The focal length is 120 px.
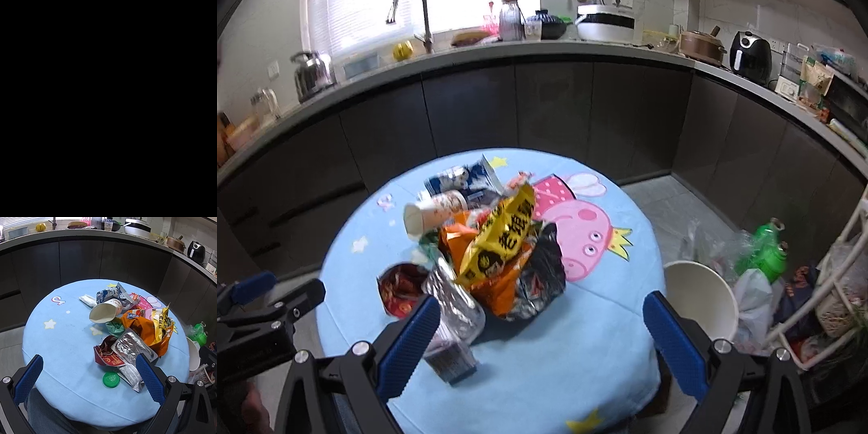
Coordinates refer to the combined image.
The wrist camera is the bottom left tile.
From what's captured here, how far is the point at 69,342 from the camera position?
0.28 meters

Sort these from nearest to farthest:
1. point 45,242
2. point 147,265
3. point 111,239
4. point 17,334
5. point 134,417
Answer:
1. point 134,417
2. point 45,242
3. point 111,239
4. point 17,334
5. point 147,265

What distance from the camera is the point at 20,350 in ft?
2.47

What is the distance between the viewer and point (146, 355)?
0.24 meters

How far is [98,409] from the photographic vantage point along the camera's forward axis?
18.6 centimetres

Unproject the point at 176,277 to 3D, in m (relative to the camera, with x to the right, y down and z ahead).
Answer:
(0.923, -0.608, 1.238)

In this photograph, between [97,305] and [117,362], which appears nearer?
[117,362]

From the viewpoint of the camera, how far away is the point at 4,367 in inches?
23.95

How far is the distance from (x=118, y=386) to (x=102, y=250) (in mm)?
909

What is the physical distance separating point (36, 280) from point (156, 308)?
2.626ft

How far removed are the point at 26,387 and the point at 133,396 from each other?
223 mm

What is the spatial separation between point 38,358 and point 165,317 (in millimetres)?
269

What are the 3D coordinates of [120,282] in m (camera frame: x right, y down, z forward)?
(0.064, -0.208, 0.543)

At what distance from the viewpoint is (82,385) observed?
0.21 metres

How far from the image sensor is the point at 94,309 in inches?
11.49

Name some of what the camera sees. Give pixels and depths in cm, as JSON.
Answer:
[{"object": "orange snack bag", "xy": [146, 329], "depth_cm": 24.7}, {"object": "silver foil pouch", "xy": [130, 346], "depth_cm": 26.0}, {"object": "light blue cartoon cloth", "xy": [59, 348], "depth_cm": 26.1}, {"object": "paper cup", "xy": [105, 311], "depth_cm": 28.2}, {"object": "blue-white wrapper", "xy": [112, 292], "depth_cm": 33.3}, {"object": "red wrapper", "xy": [108, 353], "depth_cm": 27.0}]

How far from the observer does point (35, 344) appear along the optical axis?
9.86 inches

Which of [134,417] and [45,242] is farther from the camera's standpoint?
[45,242]
